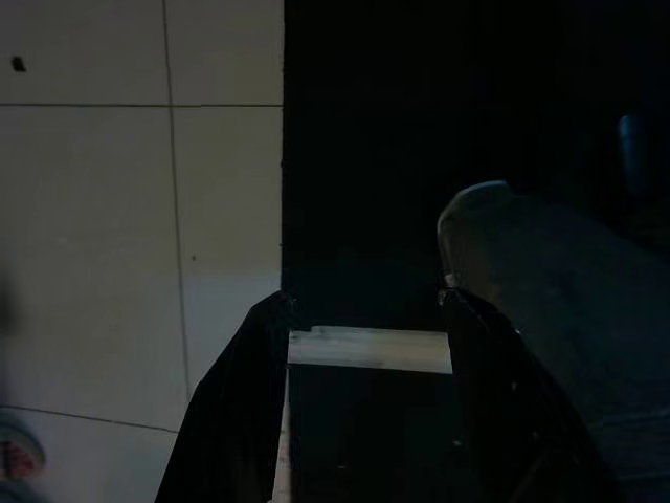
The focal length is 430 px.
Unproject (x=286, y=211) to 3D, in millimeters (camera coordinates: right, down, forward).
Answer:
(-81, -62, 679)

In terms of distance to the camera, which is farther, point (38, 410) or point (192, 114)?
point (38, 410)

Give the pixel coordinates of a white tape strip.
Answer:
(366, 348)

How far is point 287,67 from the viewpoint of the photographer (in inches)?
24.92

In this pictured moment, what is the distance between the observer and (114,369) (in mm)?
819

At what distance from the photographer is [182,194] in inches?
28.12

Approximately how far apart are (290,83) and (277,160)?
117 mm

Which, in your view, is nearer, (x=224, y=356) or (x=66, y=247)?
(x=224, y=356)

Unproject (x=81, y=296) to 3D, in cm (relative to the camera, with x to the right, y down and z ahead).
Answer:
(-48.2, 8.6, 79.7)

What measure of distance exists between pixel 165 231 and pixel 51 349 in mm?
365

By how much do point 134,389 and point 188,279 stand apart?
10.52 inches

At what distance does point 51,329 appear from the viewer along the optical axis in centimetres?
82.4

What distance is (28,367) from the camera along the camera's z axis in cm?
85.2

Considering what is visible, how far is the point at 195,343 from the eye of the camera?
30.46 inches

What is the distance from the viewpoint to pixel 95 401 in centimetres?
84.3

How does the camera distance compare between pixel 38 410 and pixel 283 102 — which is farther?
pixel 38 410

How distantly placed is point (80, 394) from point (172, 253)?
377 millimetres

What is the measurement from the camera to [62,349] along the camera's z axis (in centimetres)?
83.0
